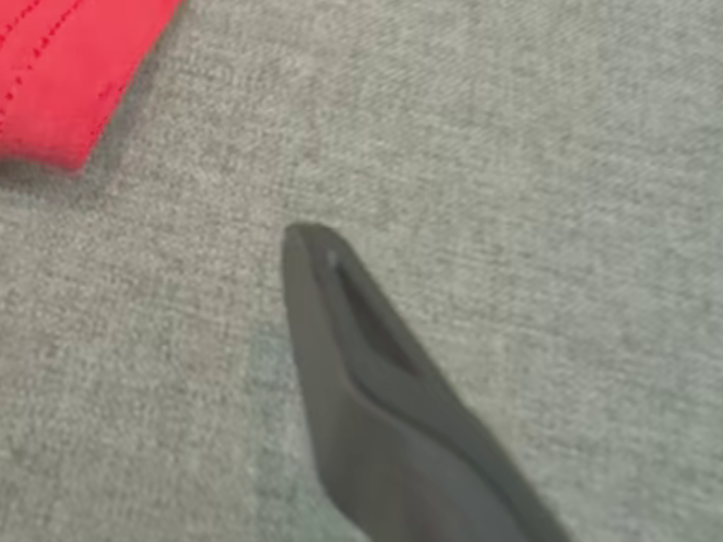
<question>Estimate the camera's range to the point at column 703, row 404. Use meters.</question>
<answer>About 0.145 m.</answer>
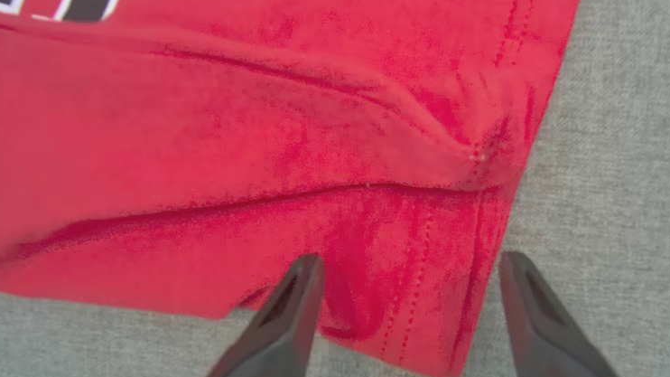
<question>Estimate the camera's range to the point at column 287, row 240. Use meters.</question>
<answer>About 0.131 m.</answer>
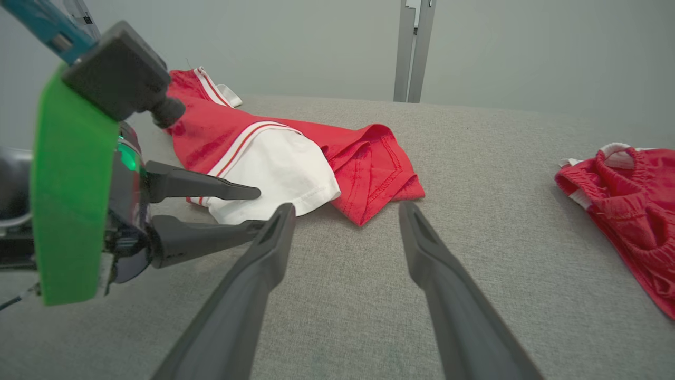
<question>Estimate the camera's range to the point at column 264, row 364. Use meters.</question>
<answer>About 0.172 m.</answer>
